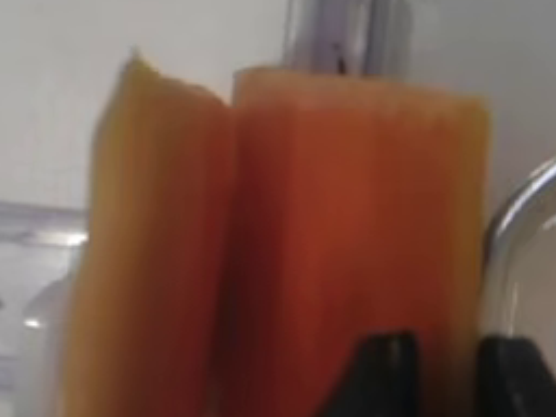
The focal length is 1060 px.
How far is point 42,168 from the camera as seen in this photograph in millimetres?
208

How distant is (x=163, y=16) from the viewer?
0.670 ft

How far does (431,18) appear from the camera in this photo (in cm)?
20.1

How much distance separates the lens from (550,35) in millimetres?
200

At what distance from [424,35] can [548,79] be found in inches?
1.01

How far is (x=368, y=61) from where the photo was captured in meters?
0.201

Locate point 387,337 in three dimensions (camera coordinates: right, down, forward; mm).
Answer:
(12, 14, 119)

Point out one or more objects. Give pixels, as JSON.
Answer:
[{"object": "upright orange cheese", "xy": [361, 207]}]

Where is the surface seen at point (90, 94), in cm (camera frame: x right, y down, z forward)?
(-3.5, -2.2, 20.6)

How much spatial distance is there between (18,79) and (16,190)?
2.1 cm

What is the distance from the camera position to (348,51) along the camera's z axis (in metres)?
0.201

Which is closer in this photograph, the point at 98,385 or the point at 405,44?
the point at 98,385

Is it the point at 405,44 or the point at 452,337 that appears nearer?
the point at 452,337

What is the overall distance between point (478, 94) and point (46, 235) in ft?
0.281

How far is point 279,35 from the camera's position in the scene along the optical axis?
20.3cm

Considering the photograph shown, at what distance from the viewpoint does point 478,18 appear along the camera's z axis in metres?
0.201

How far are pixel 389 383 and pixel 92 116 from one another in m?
0.117
